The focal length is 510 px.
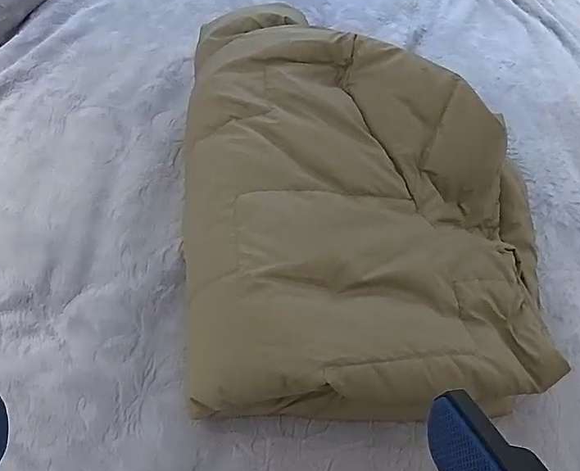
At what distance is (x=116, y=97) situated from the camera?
0.40m

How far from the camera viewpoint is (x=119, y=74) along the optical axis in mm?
421

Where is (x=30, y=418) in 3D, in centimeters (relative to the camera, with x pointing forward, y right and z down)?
(24.6, -14.3, 10.4)

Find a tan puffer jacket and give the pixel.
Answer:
(342, 220)

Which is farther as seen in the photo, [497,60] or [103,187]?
[497,60]

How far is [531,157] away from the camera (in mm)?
413

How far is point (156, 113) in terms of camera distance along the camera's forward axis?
39.2 cm

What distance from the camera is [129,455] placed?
0.804 feet

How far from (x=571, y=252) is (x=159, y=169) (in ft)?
1.05

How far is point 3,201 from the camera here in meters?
0.33

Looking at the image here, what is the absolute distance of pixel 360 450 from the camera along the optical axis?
0.866 feet

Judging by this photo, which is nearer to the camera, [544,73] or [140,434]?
[140,434]

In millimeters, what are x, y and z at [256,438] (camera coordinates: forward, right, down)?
(260, -16, 110)

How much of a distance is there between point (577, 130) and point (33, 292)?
497 mm

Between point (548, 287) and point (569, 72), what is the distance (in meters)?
0.32

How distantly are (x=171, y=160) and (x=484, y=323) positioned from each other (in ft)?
0.80

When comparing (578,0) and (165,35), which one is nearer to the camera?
(165,35)

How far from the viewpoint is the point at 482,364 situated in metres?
0.22
